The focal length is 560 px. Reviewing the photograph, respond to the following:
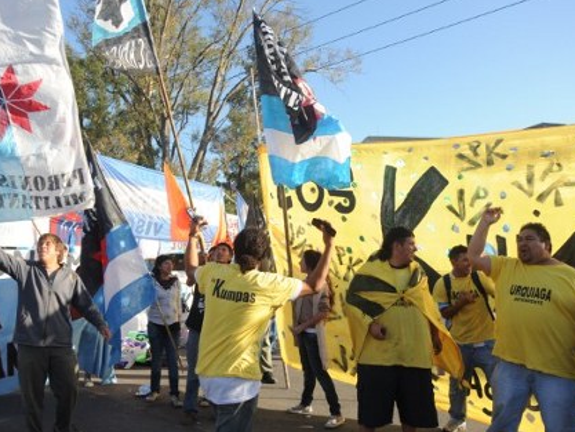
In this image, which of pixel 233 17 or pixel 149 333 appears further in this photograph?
pixel 233 17

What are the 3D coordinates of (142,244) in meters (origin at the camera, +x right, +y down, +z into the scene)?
(-3.71, 0.74, 14.02)

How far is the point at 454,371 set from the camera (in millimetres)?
4674

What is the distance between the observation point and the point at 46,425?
201 inches

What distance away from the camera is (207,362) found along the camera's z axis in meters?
3.11

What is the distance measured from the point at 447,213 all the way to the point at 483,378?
4.88 feet

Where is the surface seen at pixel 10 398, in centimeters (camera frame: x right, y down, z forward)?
(-308, 202, 594)

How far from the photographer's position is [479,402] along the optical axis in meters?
5.00

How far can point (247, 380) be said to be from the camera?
3.05m

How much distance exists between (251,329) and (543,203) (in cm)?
299

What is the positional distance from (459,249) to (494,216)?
1.06 m

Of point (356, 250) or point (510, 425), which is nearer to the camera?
point (510, 425)

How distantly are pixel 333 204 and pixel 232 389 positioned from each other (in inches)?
119

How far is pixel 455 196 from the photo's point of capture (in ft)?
17.2

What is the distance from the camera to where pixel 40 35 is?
453cm

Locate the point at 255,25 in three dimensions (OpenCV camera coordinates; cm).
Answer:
(-34, -200, 588)

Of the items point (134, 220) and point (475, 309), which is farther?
point (134, 220)

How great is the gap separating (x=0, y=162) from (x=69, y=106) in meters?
0.73

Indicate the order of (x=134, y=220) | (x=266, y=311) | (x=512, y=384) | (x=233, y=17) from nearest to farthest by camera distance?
(x=266, y=311)
(x=512, y=384)
(x=134, y=220)
(x=233, y=17)

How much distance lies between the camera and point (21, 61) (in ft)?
14.6

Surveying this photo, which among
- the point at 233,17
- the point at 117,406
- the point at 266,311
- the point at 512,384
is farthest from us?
the point at 233,17

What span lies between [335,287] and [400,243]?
1401mm

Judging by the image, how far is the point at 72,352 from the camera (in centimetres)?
442
